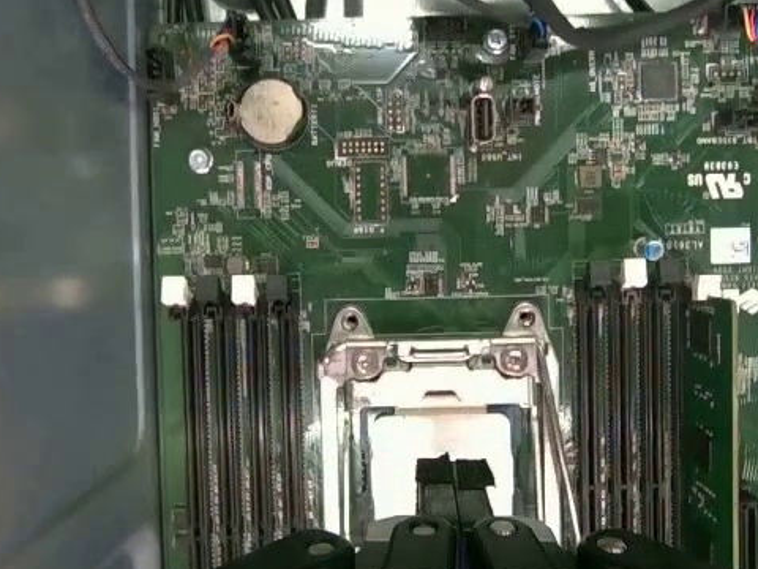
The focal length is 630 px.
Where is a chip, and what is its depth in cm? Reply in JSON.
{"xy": [659, 75], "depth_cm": 19.9}
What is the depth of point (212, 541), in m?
0.20
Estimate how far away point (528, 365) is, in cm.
19.5
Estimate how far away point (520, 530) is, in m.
0.11
